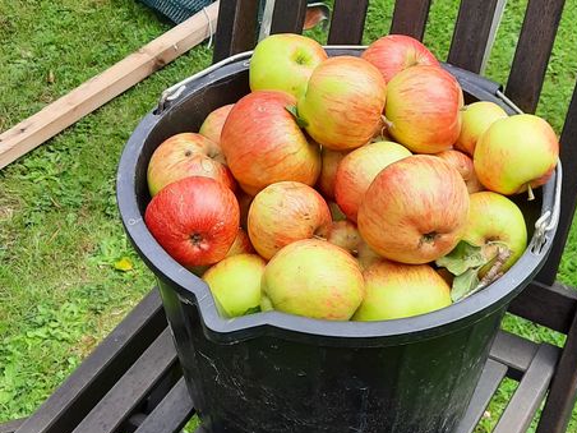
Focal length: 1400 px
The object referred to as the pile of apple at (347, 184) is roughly 30.5 centimeters long.
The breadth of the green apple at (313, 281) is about 7.0 centimeters.
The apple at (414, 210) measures 8.0 centimeters across.
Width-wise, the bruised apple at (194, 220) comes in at 6.8 centimeters.
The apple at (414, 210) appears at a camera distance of 98.2 centimeters.
